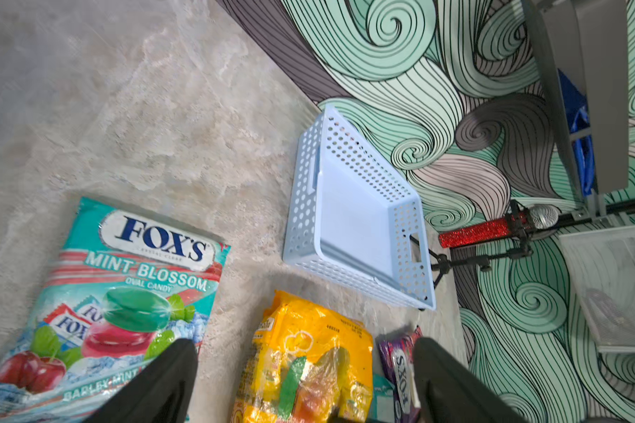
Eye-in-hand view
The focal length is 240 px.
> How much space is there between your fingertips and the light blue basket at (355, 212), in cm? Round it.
43 cm
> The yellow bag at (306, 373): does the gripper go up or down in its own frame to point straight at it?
down
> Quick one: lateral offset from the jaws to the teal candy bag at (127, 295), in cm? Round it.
15 cm to the left
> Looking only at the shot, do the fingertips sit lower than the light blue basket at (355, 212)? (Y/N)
Y
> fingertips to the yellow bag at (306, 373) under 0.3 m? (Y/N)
Y
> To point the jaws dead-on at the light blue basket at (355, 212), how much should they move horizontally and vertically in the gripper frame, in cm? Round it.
11 cm to the right; 14 cm down
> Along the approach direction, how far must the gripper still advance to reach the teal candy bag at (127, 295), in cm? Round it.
9 cm
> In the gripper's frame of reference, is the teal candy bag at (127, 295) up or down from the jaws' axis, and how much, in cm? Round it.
6 cm down
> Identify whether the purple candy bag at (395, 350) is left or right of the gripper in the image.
right
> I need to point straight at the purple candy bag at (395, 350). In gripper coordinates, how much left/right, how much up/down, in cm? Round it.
17 cm to the right; 32 cm down
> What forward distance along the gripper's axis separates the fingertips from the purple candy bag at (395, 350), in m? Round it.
0.22 m
